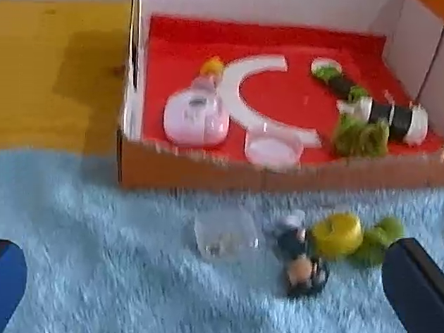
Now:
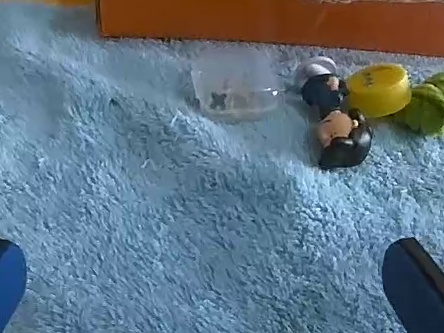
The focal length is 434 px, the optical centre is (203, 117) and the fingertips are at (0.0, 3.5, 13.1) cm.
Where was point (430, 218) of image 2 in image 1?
[371, 332]
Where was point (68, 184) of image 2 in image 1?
[107, 312]
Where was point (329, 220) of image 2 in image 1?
out of view
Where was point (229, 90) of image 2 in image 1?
[222, 243]
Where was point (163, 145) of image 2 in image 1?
[175, 285]
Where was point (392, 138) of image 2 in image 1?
[347, 268]
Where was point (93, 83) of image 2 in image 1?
[120, 236]
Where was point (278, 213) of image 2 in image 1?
out of view
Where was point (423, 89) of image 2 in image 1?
[372, 234]
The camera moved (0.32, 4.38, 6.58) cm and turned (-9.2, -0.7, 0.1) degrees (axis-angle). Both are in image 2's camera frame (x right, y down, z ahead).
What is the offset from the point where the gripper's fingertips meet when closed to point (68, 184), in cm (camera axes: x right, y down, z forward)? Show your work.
In image 1: (107, 312)
Lens distortion: too large to triangulate
Depth by eye ≈ 15.6 cm
Right of the camera ≈ -5.1 cm
Down from the camera ≈ 2.5 cm
From the fingertips = (right, down, depth) - fingertips = (-5.1, 2.5, 15.6) - (0.0, 3.5, 13.1) = (-5.1, -1.0, 2.5) cm
Between the fingers? no
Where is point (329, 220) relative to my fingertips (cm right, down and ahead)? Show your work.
In image 1: out of view, so can't triangulate
Depth by eye ≈ 15.5 cm
Right of the camera ≈ 4.7 cm
Down from the camera ≈ 3.9 cm
From the fingertips = (right, down, depth) - fingertips = (4.7, 3.9, 15.5) - (0.0, 3.5, 13.1) = (4.7, 0.4, 2.4) cm
Between the fingers? no
